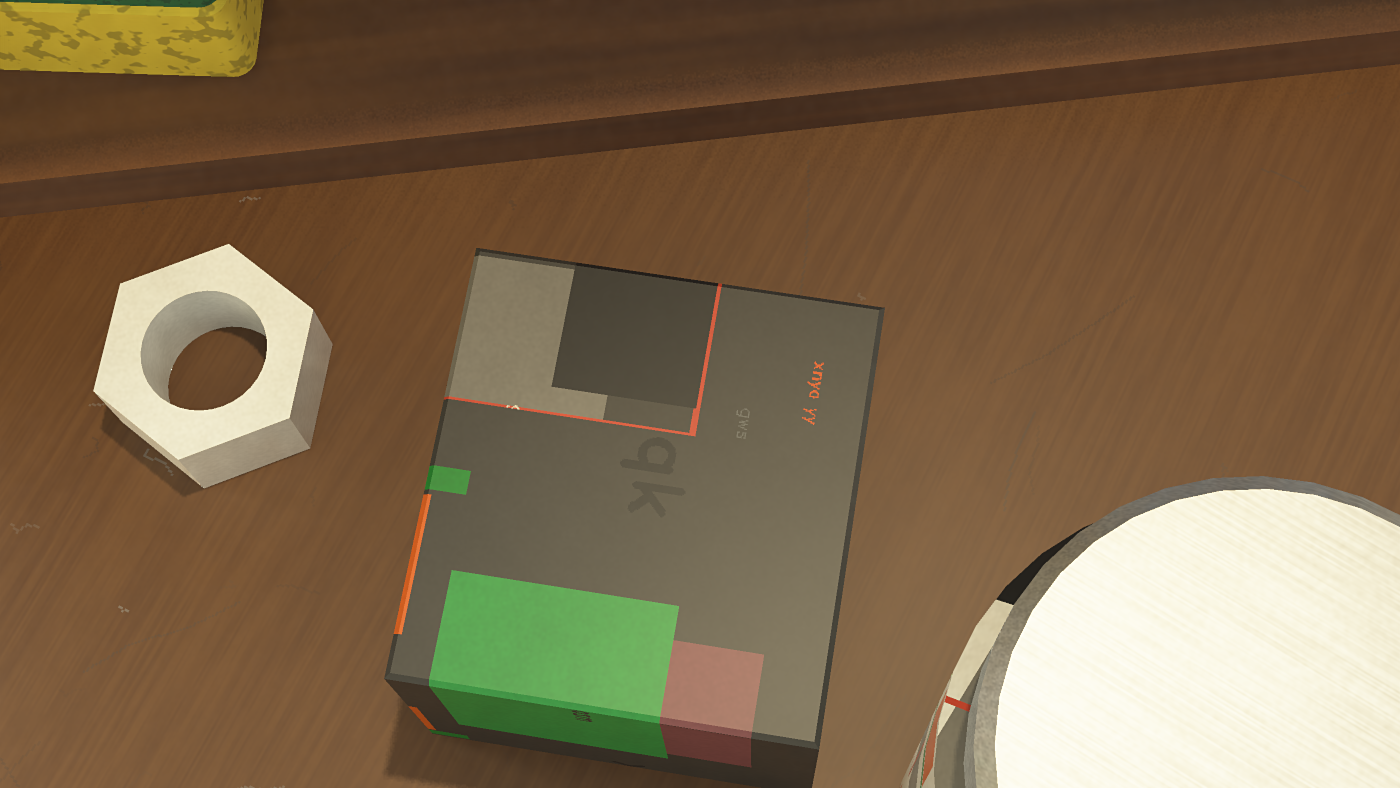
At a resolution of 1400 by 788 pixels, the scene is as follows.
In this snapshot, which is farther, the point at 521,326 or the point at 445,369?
the point at 445,369

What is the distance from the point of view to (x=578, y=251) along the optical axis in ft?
1.20

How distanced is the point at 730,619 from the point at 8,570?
129 mm

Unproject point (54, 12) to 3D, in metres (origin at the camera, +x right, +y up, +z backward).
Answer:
(-0.103, 0.061, -0.341)

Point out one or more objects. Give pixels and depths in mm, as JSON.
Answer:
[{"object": "nut", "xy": [188, 314], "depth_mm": 353}]

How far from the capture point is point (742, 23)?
36.3cm

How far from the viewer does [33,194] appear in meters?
0.36

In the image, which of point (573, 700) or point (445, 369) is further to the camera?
point (445, 369)

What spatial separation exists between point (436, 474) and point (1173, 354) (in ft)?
0.42

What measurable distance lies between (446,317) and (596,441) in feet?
0.22

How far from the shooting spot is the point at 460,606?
0.30 metres

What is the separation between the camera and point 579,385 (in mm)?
306

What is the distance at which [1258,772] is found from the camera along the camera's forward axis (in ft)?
0.72

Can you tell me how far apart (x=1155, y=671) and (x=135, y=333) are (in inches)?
7.39

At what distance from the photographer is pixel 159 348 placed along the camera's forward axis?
0.35 meters

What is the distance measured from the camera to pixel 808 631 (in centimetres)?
29.4

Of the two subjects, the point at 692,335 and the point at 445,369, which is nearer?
the point at 692,335

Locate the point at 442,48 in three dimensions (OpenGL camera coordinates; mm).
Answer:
(-44, 59, -363)
